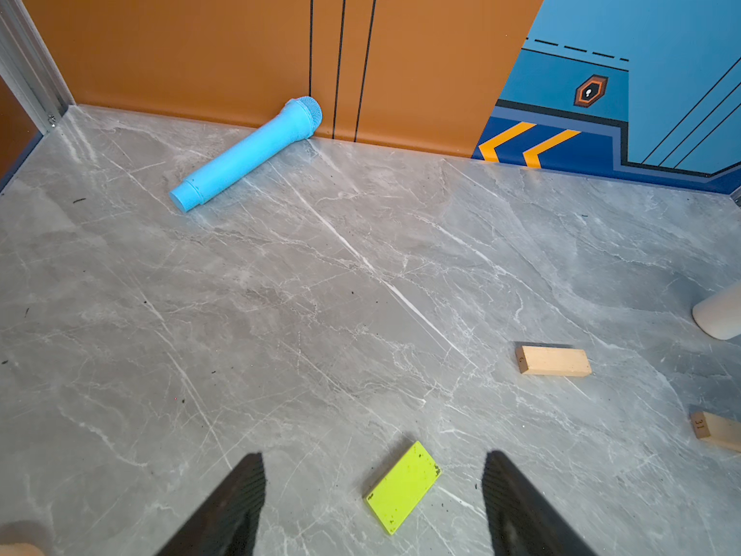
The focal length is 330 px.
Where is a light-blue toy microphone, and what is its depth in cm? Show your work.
Pixel: (297, 119)
Edge pixels: (179, 208), (318, 104)
Apparent size = sqrt((318 - 179)**2 + (208 - 104)**2) = 174 px
Real size ~ 22.7 cm
Distance from the camera = focal length * real size / apparent size = 330 * 22.7 / 174 = 43.1 cm
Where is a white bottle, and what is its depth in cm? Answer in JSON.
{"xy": [740, 313], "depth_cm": 39.1}
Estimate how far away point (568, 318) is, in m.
0.396
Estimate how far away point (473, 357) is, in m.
0.343
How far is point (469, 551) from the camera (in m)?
0.256
